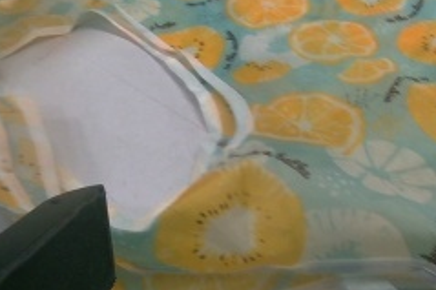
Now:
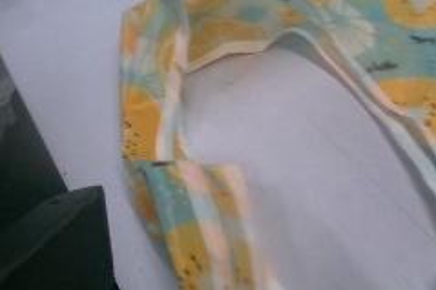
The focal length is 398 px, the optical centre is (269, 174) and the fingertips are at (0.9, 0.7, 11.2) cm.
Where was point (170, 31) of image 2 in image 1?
out of view
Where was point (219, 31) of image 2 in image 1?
[31, 23]
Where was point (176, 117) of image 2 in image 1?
out of view
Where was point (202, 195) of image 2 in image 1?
out of view
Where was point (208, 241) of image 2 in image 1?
out of view
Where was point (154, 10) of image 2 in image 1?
out of view
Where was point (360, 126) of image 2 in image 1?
[146, 67]
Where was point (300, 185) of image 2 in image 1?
[96, 113]
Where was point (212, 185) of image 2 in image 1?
[0, 104]
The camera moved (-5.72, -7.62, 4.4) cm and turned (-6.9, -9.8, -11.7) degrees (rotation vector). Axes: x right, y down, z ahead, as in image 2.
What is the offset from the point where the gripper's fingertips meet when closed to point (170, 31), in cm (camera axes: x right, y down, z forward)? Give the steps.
In image 1: out of view, so can't triangulate
Depth by eye ≈ 17.8 cm
Right of the camera = (x − centre x) × depth / focal length = (170 − 269) × 17.8 / 398 = -4.4 cm
Down from the camera = (y − centre y) × depth / focal length = (31 − 174) × 17.8 / 398 = -6.4 cm
From the fingertips = (right, down, depth) − fingertips = (-4.4, -6.4, 17.8) − (0.9, 0.7, 11.2) = (-5.3, -7.1, 6.6) cm
Would the fingertips close on that exact spot? no
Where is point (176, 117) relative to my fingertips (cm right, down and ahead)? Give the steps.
In image 1: out of view, so can't triangulate
Depth by eye ≈ 18.4 cm
Right of the camera = (x − centre x) × depth / focal length = (176 − 269) × 18.4 / 398 = -4.3 cm
Down from the camera = (y − centre y) × depth / focal length = (117 − 174) × 18.4 / 398 = -2.6 cm
From the fingertips = (right, down, depth) − fingertips = (-4.3, -2.6, 18.4) − (0.9, 0.7, 11.2) = (-5.2, -3.3, 7.2) cm
Would the fingertips close on that exact spot? no
